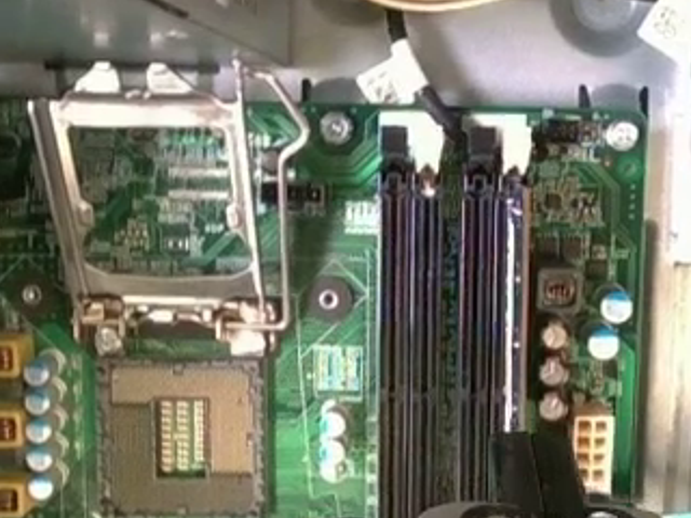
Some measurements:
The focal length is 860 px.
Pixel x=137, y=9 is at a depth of 12.1 cm.
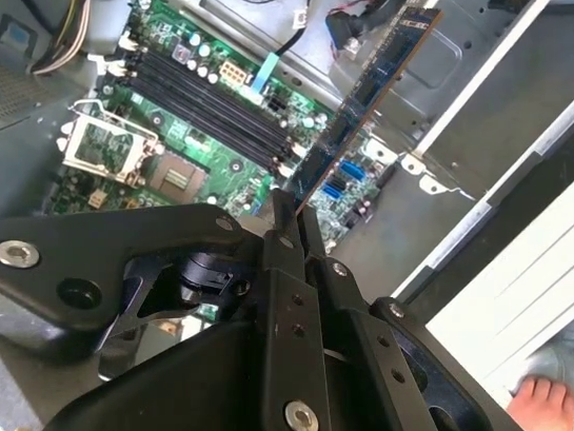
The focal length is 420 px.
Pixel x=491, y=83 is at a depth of 30.7 cm.
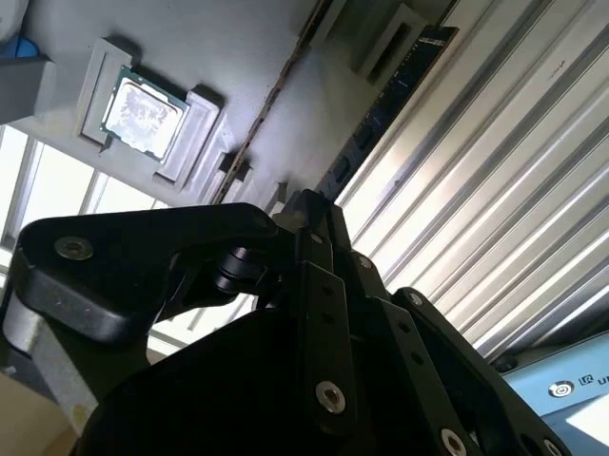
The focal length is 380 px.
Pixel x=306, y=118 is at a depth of 20.6 cm.
